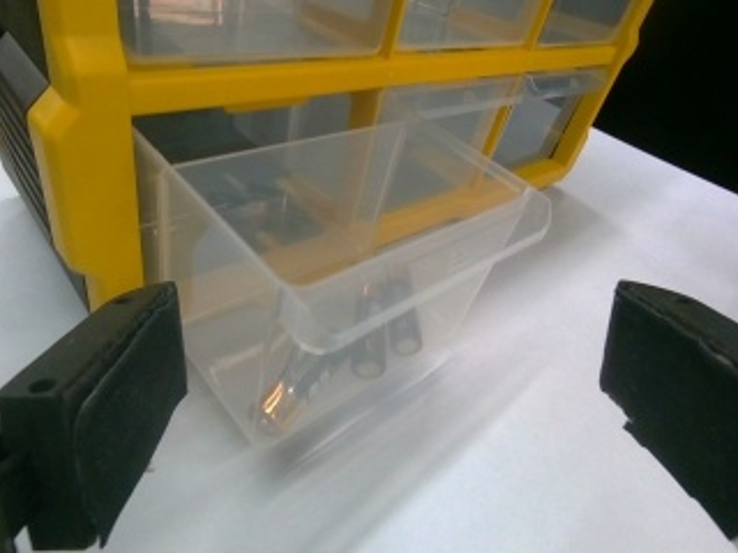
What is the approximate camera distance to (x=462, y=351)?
10.46 inches

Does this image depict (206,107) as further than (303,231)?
No

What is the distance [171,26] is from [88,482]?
0.144 metres

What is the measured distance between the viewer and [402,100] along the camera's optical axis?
0.239 meters

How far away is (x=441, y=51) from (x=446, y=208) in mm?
89

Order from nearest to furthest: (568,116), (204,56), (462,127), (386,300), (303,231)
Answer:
(386,300) < (204,56) < (303,231) < (462,127) < (568,116)

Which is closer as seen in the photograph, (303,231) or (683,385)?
(683,385)

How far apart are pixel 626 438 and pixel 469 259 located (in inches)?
5.87

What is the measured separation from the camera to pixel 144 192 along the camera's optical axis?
16.5 cm

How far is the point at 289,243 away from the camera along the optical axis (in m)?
0.225

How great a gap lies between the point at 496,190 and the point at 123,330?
6.27 inches

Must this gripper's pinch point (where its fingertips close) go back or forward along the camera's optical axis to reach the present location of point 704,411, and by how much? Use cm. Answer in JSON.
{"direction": "back", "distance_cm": 4.0}

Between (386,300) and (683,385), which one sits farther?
(386,300)

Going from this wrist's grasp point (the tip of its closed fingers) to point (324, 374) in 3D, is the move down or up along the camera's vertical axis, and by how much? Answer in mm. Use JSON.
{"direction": "down", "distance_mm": 25}

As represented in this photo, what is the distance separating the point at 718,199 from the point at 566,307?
1.027 ft

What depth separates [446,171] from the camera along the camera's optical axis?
21.5 cm

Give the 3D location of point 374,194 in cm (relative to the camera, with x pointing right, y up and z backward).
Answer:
(0.2, 4.0, -24.4)

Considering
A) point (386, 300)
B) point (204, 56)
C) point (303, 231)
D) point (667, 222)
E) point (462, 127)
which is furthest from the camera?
point (667, 222)

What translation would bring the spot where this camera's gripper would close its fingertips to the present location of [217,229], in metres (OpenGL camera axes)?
(-0.044, 0.020, -0.019)

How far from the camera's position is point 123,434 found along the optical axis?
0.070m

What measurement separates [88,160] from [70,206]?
1.7 centimetres

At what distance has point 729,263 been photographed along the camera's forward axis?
41.3 centimetres

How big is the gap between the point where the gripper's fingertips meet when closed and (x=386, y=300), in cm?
2.6

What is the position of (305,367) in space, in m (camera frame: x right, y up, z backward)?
(-0.020, -0.029, -0.157)

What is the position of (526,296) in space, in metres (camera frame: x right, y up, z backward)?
(0.098, -0.012, -0.318)

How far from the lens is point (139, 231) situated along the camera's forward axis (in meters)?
0.175

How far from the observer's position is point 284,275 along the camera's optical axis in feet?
0.785
